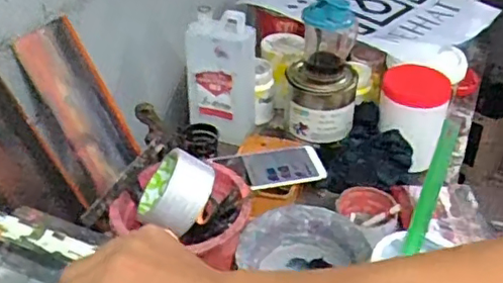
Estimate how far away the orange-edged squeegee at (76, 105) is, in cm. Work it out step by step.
Opposite edges: (34, 29), (117, 177)
True span: about 21.7 cm
Span in the image = sqrt((117 - 34)^2 + (177 - 29)^2) = 170 px
Focal length: about 600 px
Distance from the camera = focal length * true span / span in the image = 600 * 21.7 / 170 = 76.6 cm
